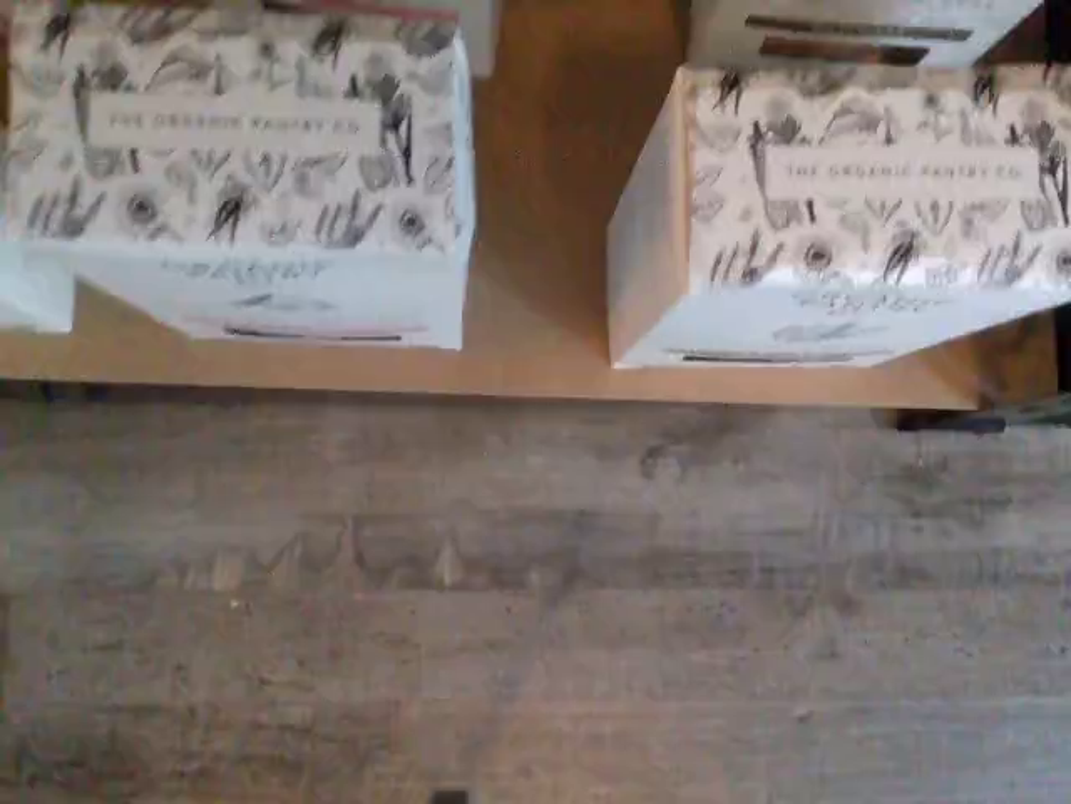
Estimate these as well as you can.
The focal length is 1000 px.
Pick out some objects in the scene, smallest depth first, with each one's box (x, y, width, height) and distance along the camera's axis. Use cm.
white patterned box: [7, 3, 468, 345]; 27.1 cm
white patterned box: [609, 67, 462, 300]; 27.9 cm

